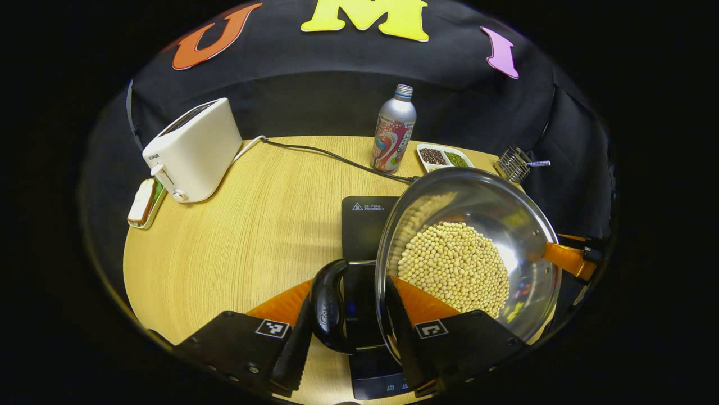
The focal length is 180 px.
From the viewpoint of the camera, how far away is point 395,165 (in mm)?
303

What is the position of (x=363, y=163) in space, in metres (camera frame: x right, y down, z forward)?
(0.011, -0.088, 0.328)

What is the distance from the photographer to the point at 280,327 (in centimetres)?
6.0

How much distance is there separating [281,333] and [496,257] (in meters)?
0.25

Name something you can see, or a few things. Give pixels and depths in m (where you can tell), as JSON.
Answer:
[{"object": "metal bottle", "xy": [393, 131], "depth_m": 0.244}, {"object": "small plate", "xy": [153, 212]}, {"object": "white toaster", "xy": [194, 149]}, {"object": "black side handle", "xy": [328, 304], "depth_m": 0.095}, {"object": "wire holder", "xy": [512, 163]}, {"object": "steel pot", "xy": [477, 205], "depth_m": 0.190}]

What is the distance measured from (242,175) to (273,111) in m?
0.24

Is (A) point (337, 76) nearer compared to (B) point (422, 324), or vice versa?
(B) point (422, 324)

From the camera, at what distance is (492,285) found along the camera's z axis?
0.15 m

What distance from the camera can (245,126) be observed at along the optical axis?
40.1 cm

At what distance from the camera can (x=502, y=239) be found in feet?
0.61

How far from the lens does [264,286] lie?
0.18 meters

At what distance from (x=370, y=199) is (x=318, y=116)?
1.175 ft

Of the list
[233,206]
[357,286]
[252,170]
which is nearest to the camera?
[357,286]

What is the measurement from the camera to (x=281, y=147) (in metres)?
0.35

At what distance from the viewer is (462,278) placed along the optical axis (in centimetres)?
15.9

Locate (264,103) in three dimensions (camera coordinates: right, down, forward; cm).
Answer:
(-25.0, -31.1, 36.1)

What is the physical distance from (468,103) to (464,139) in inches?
6.35

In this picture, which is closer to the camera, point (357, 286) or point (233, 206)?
point (357, 286)
